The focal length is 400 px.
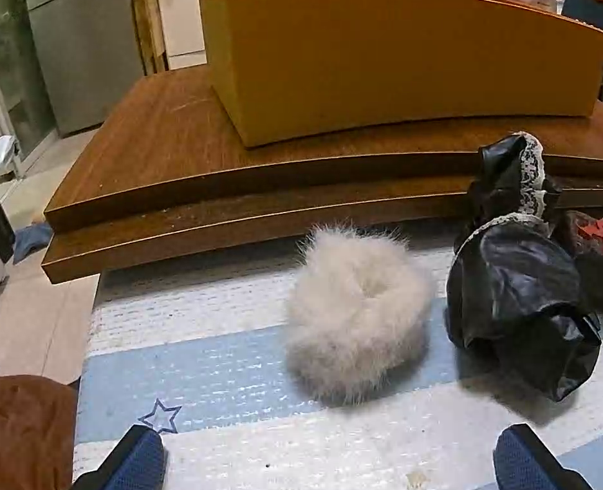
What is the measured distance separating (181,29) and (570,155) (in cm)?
199.1

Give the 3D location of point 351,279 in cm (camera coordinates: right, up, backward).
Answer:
(1.5, -1.0, -12.0)

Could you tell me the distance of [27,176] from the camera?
151.5 cm

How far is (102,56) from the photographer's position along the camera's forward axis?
1.59m

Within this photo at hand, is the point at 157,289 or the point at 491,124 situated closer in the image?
the point at 157,289

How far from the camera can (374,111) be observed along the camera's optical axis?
0.17m

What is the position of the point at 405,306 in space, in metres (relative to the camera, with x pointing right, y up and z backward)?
(0.031, -0.018, -0.113)

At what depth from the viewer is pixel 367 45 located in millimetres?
150

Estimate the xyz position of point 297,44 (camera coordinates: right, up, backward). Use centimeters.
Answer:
(-0.3, 8.0, -14.2)

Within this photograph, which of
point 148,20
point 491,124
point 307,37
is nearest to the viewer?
point 307,37

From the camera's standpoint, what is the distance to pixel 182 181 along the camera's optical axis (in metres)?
0.15

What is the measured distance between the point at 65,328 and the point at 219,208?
83.8 cm

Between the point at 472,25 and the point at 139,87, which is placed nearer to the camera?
the point at 472,25

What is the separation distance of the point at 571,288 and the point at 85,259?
175 millimetres

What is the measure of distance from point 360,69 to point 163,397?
14.9cm

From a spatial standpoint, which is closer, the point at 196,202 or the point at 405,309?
the point at 405,309

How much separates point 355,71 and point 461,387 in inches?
5.17

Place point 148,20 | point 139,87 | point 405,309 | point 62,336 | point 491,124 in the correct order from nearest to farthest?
point 405,309 → point 491,124 → point 139,87 → point 62,336 → point 148,20

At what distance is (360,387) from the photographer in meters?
0.11

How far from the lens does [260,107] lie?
156mm

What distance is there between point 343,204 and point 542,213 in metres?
0.07

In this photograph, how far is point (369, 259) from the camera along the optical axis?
4.95 inches

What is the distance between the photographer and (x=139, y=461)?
0.285 ft
